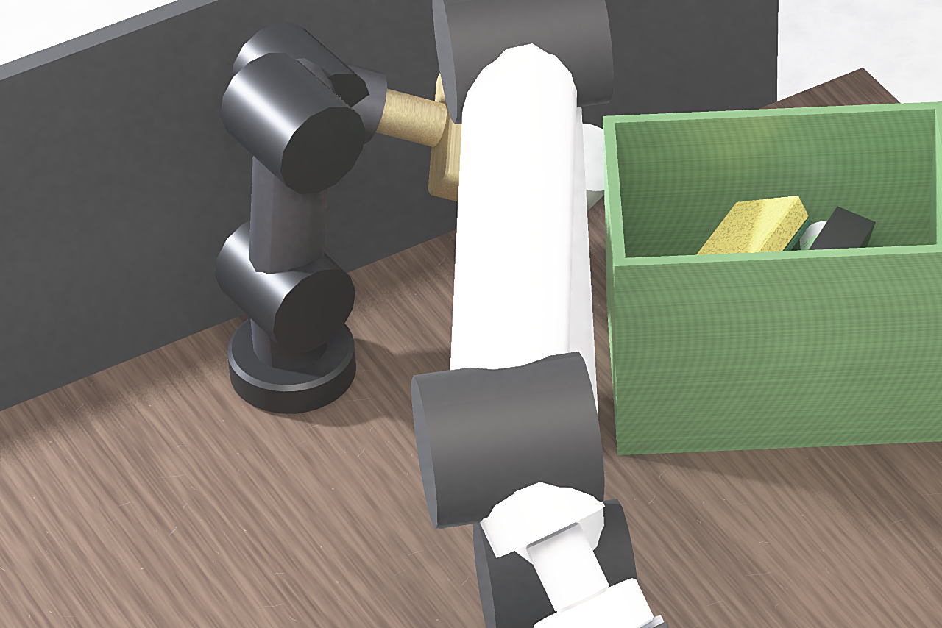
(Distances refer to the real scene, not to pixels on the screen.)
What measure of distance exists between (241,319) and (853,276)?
0.604 m

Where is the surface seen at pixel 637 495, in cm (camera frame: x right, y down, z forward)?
(14.4, 15.7, 351.5)

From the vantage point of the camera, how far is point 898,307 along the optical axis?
135.63 inches

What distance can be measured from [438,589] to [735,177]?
46.7 cm

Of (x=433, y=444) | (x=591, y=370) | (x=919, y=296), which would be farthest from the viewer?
(x=919, y=296)

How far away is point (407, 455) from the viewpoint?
356.3 cm

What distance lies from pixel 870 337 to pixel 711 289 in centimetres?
15.0

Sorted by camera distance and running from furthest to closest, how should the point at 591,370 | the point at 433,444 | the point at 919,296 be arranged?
the point at 919,296, the point at 591,370, the point at 433,444

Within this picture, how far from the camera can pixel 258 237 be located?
351.7 cm

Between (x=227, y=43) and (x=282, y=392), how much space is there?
1.171 feet

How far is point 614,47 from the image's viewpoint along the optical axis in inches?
157.49

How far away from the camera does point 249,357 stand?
3.614 meters

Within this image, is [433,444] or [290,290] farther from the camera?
[290,290]

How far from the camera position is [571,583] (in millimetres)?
2773

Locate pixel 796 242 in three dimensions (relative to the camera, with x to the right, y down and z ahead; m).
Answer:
(0.283, -0.062, 3.530)

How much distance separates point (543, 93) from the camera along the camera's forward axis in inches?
114.67

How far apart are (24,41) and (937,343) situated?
185.9 cm

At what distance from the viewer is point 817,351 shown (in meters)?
3.477

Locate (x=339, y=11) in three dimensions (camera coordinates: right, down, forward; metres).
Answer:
(-0.122, -0.282, 3.785)

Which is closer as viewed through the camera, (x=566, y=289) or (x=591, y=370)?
(x=566, y=289)

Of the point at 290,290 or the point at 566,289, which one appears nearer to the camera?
the point at 566,289

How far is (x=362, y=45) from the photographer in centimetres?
382.5

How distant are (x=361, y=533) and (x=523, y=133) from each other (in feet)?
2.281
